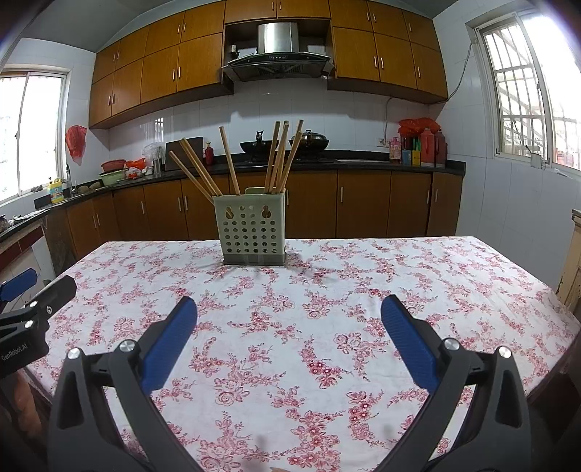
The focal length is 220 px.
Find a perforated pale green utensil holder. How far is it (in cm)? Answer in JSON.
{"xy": [251, 220], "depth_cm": 40.3}
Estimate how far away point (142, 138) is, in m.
1.849
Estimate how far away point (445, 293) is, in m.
0.308
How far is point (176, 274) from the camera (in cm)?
40.1
